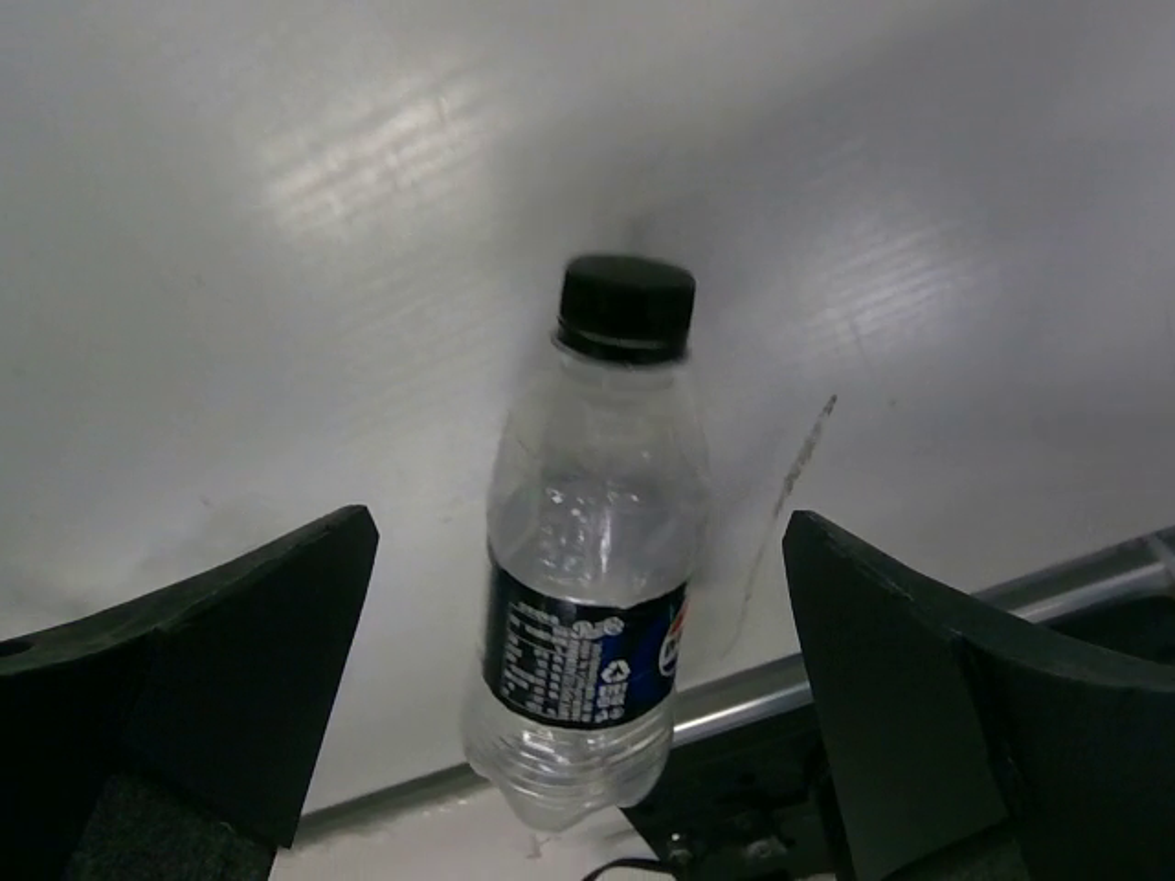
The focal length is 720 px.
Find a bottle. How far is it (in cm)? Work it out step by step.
Position in the image: (601, 476)
Edges: (488, 531), (696, 556)
Size in the image = √((696 - 488)² + (556 - 531)²) = 209 px
True size ≈ 5.2 cm
Depth = focal length · true size / size in the image = 720 · 5.2 / 209 = 17.9 cm
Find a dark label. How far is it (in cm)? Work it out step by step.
Position in the image: (570, 665)
Edges: (487, 642), (677, 662)
Size in the image = √((677 - 487)² + (662 - 642)²) = 191 px
True size ≈ 4.9 cm
Depth = focal length · true size / size in the image = 720 · 4.9 / 191 = 18.5 cm
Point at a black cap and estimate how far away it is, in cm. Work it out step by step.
Position in the image: (626, 307)
Edges: (562, 301), (690, 319)
Size in the image = √((690 - 562)² + (319 - 301)²) = 129 px
True size ≈ 2.8 cm
Depth = focal length · true size / size in the image = 720 · 2.8 / 129 = 15.6 cm
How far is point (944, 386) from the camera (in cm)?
19.7
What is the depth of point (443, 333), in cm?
19.6
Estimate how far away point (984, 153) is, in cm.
16.9
